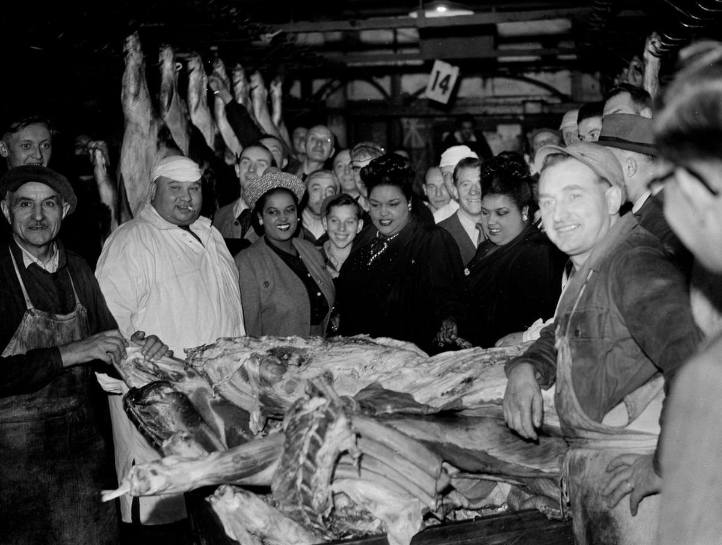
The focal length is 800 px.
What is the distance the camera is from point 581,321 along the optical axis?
2.20 meters

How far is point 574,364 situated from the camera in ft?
7.25

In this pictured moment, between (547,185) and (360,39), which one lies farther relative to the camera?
(360,39)

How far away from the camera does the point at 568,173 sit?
2334 millimetres

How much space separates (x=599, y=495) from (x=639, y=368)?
36 centimetres

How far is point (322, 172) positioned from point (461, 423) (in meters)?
3.82

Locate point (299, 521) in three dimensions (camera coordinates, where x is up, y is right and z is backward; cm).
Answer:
(-75, -18, -241)

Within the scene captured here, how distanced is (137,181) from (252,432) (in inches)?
127

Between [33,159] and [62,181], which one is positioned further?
[33,159]

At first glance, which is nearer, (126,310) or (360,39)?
(126,310)

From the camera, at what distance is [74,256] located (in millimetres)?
3748

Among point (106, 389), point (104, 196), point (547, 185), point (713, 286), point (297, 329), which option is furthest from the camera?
point (104, 196)

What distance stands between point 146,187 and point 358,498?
148 inches

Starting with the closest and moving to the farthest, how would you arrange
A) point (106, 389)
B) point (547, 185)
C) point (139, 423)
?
point (547, 185), point (139, 423), point (106, 389)

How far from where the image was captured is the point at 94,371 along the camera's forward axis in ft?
12.3

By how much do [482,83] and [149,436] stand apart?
10.6m

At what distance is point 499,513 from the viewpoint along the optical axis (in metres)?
2.43

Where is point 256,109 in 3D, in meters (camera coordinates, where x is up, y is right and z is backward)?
(1.76, -1.13, -8.70)

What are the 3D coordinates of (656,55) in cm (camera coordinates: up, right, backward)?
(160, 217, -592)

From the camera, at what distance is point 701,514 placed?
3.45 feet

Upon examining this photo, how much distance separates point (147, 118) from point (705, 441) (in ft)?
17.5

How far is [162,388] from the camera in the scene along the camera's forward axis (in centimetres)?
290

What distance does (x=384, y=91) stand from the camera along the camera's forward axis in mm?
12742
